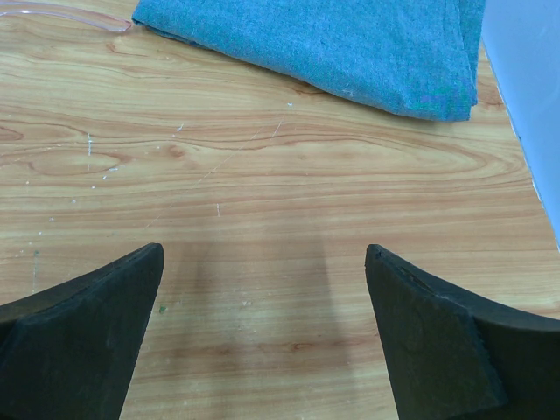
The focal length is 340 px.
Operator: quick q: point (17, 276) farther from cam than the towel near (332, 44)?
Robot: No.
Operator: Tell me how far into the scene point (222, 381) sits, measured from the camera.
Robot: Point (222, 381) sits about 0.164 meters away.
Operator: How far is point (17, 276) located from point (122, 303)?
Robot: It comes to 0.087 meters.
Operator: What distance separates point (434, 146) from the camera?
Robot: Looks like 0.247 meters.
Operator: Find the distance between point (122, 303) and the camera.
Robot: It's 0.111 meters away.
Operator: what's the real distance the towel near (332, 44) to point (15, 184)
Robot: About 0.208 meters, straight-line.
